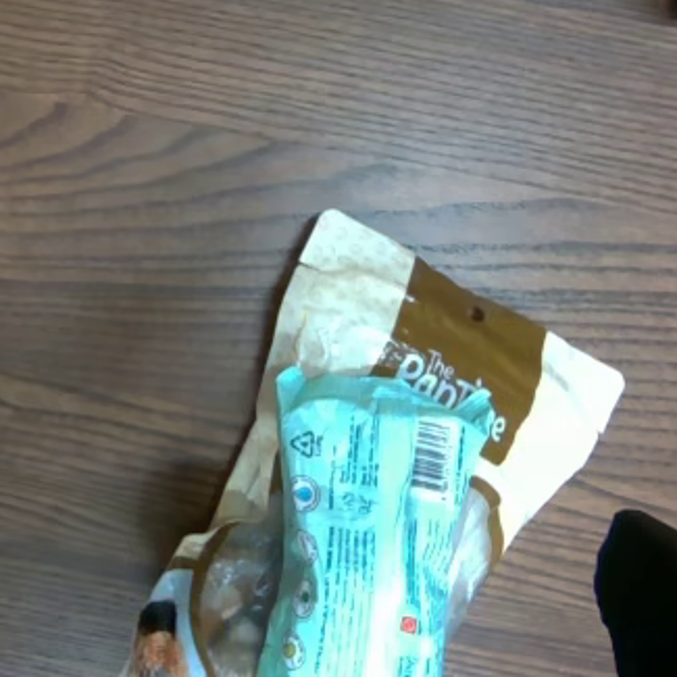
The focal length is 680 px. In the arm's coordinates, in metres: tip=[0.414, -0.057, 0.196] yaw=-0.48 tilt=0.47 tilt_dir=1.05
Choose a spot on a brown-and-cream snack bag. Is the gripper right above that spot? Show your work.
Brown-and-cream snack bag: at (375, 319)
Going straight down, the gripper lands at: (248, 388)
Error right in the picture ≈ 0.048 m
Error up in the picture ≈ 0.031 m
Picture right, in the arm's axes = (cos(yaw), sin(yaw)) = (cos(-0.48), sin(-0.48)) = (0.887, -0.462)
Picture up, in the arm's axes = (-sin(yaw), cos(yaw)) = (0.462, 0.887)
Move = error right × picture right + error up × picture up = 0.048 × (0.887, -0.462) + 0.031 × (0.462, 0.887) = (0.057, 0.005) m
Target = tip + move = (0.414, -0.057) + (0.057, 0.005) = (0.471, -0.052) m
Length of the move = √(0.057² + 0.005²) = 0.057 m
Lined up (within 0.02 m)? 0.057 ≥ 0.02, so no
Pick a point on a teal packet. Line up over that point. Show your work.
Teal packet: at (380, 448)
Going straight down, the gripper lands at: (248, 388)
Error right in the picture ≈ 0.047 m
Error up in the picture ≈ -0.016 m
Picture right, in the arm's axes = (cos(yaw), sin(yaw)) = (cos(-0.48), sin(-0.48)) = (0.887, -0.462)
Picture up, in the arm's axes = (-sin(yaw), cos(yaw)) = (0.462, 0.887)
Move = error right × picture right + error up × picture up = 0.047 × (0.887, -0.462) + (-0.016) × (0.462, 0.887) = (0.034, -0.036) m
Target = tip + move = (0.414, -0.057) + (0.034, -0.036) = (0.448, -0.093) m
Length of the move = √(0.034² + (-0.036)²) = 0.050 m
Lined up to begin with (within 0.02 m)? 0.050 ≥ 0.02, so no
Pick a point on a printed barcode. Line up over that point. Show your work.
Printed barcode: at (436, 448)
Going straight down, the gripper lands at: (248, 388)
Error right in the picture ≈ 0.067 m
Error up in the picture ≈ -0.016 m
Picture right, in the arm's axes = (cos(yaw), sin(yaw)) = (cos(-0.48), sin(-0.48)) = (0.887, -0.462)
Picture up, in the arm's axes = (-sin(yaw), cos(yaw)) = (0.462, 0.887)
Move = error right × picture right + error up × picture up = 0.067 × (0.887, -0.462) + (-0.016) × (0.462, 0.887) = (0.052, -0.045) m
Target = tip + move = (0.414, -0.057) + (0.052, -0.045) = (0.466, -0.102) m
Length of the move = √(0.052² + (-0.045)²) = 0.069 m
Lined up to begin with (within 0.02 m)? 0.069 ≥ 0.02, so no
